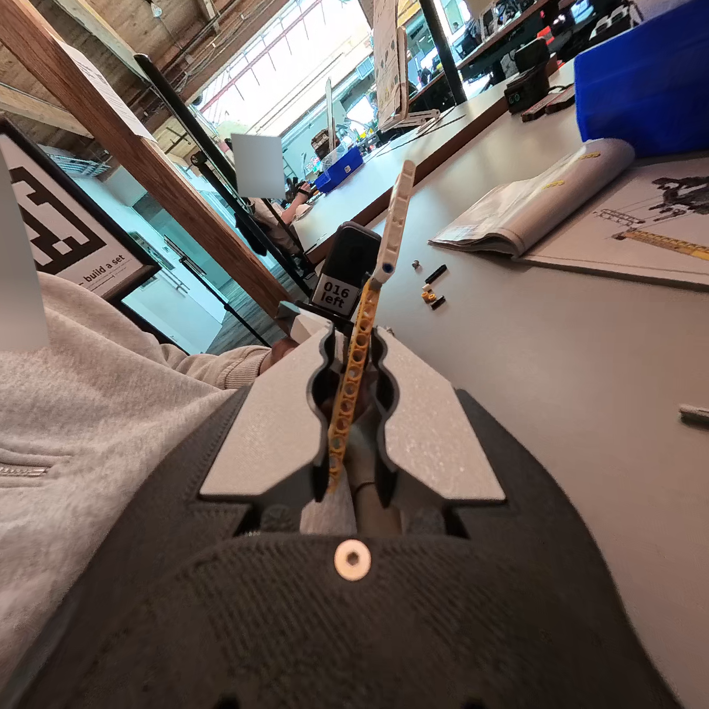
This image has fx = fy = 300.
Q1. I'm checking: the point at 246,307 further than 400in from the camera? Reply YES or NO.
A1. NO

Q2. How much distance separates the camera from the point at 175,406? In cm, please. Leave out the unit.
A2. 24.8

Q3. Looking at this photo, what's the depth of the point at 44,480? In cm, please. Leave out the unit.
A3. 15.8

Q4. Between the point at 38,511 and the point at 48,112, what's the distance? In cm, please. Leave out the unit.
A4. 541.7

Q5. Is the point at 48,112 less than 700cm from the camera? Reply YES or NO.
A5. YES

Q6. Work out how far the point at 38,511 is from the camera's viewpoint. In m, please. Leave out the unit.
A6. 0.142

